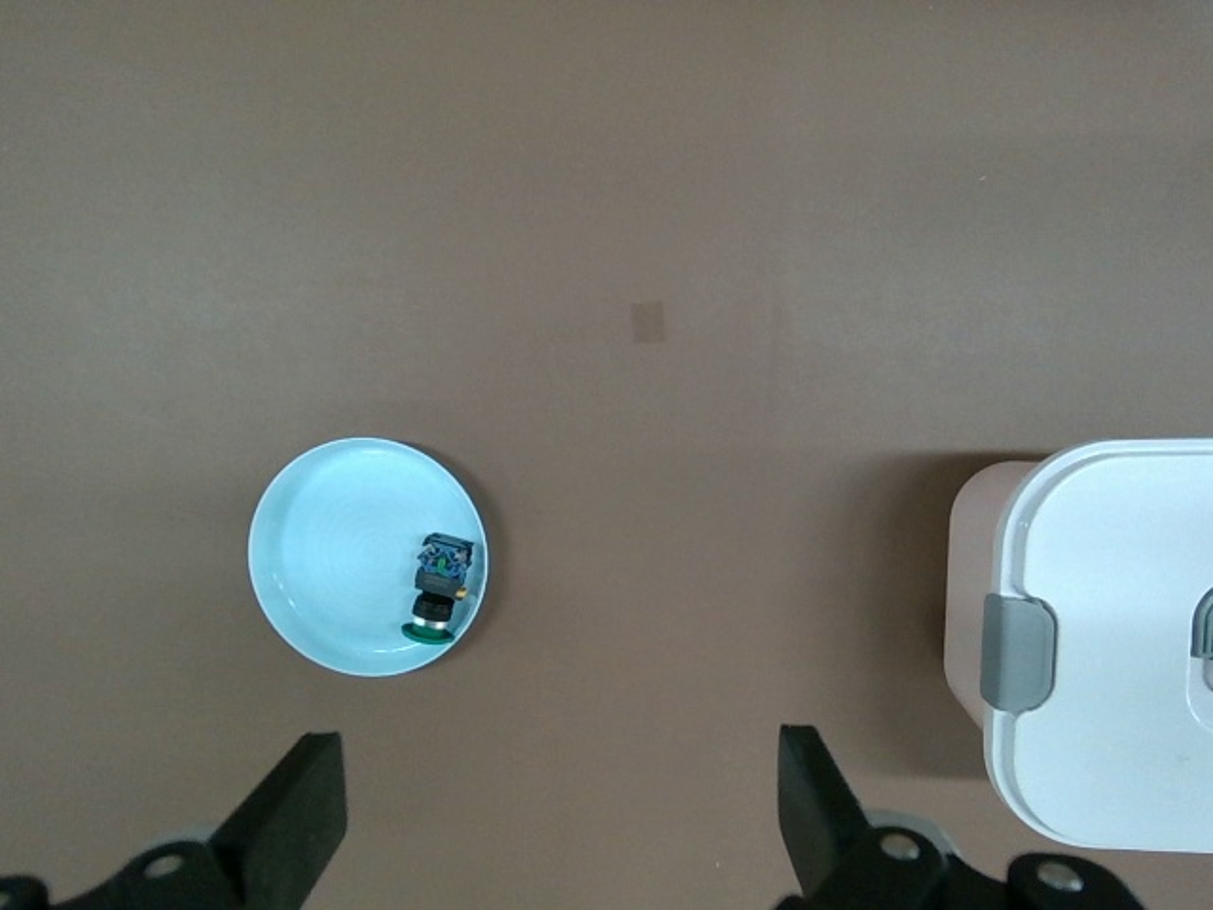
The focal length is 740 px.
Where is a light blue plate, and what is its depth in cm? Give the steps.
Location: (343, 522)
Endpoints: (249, 557), (488, 557)
Size in the image = 488 − 249 = 239 px
Real size ≈ 18.5 cm
Distance from the camera = focal length × real size ÷ size in the image = 740 × 18.5 ÷ 239 = 57.3 cm
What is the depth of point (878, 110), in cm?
52.7
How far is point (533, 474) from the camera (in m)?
0.563
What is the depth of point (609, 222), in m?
0.541
